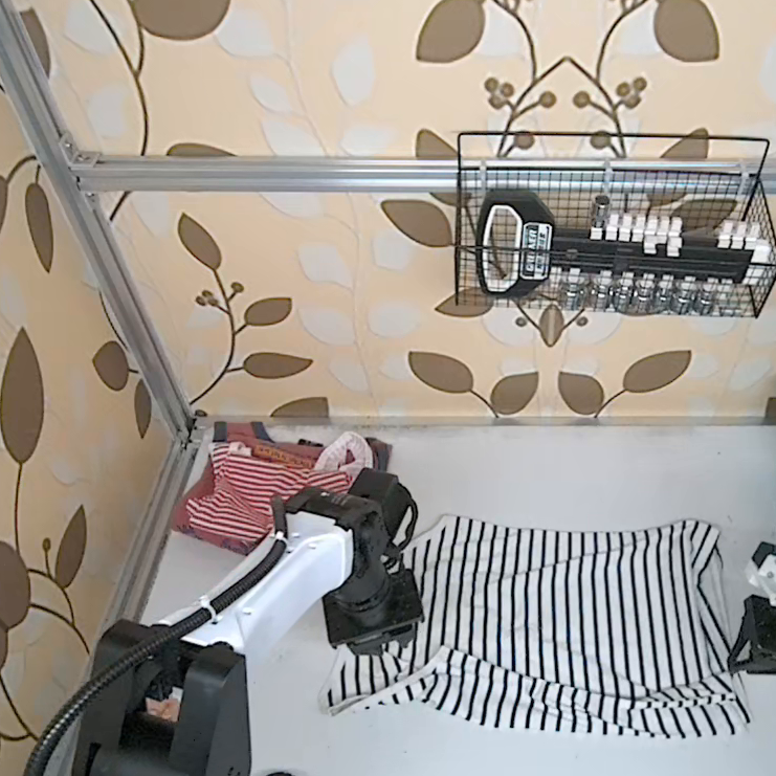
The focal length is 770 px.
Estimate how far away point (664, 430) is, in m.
1.220
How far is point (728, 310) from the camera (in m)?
0.904
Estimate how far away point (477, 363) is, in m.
1.180
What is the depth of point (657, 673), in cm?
95.6
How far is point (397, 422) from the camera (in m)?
1.260
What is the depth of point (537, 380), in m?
1.212
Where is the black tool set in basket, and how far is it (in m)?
(725, 268), 0.848 m
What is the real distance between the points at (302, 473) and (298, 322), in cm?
22.0
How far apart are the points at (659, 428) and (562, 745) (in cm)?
54.0
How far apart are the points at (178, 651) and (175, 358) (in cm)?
79.9
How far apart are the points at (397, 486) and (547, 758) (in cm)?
37.3
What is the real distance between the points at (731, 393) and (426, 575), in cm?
57.1
